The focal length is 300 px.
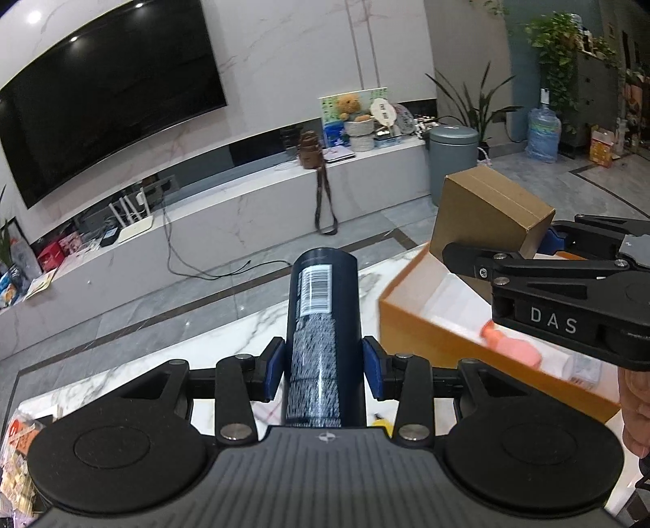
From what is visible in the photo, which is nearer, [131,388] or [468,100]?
[131,388]

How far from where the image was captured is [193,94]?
105.2 cm

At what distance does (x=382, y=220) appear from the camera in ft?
4.75

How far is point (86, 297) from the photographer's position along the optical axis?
1192mm

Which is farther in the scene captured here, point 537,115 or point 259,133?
point 537,115

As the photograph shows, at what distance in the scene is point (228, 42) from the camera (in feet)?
3.41

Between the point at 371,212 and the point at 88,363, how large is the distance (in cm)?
158.2

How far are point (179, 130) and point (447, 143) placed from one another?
4.093 ft

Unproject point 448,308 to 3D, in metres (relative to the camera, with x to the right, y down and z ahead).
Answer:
(0.186, 0.055, 0.430)

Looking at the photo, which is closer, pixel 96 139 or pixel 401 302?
pixel 401 302

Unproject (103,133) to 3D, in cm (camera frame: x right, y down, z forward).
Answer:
(-99.8, -62.3, 97.8)

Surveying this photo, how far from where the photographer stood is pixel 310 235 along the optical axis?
4.755 feet

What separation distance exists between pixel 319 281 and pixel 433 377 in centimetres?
7.5

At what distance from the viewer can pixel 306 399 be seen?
0.11 metres

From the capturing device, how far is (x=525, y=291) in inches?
3.31

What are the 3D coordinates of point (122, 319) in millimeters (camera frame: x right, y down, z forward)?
(-987, 233, 1218)

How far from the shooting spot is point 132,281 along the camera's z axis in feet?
4.13

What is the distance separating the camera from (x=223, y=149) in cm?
136.3

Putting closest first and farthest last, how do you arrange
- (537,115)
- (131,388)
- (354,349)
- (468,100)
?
(131,388)
(354,349)
(468,100)
(537,115)

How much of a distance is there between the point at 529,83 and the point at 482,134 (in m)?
0.91

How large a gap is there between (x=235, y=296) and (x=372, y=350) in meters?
1.15

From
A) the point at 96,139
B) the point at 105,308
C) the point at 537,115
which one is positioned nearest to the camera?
the point at 96,139

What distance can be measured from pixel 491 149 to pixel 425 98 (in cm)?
72.6
